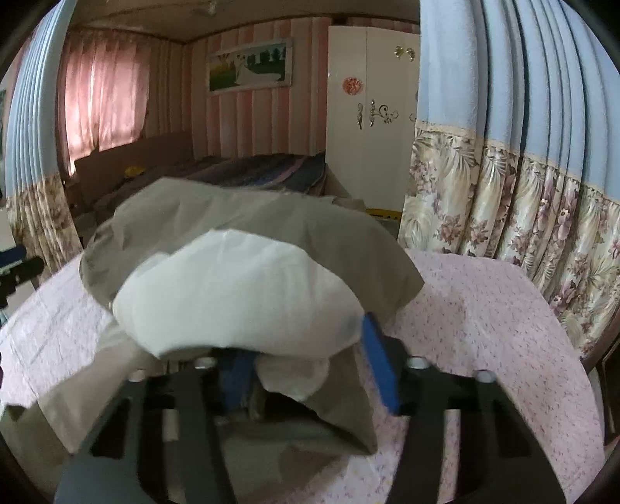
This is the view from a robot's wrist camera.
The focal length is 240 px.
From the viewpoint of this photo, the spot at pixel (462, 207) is 37.1 cm away.
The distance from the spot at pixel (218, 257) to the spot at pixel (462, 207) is 42.2 cm.
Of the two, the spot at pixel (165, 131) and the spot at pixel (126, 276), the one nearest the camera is the spot at pixel (126, 276).
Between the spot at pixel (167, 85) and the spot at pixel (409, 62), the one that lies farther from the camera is the spot at pixel (167, 85).
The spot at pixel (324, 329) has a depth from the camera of 11.5 cm.
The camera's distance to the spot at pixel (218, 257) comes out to 12.0 cm.
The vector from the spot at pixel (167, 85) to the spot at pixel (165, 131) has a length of 71.4 cm.
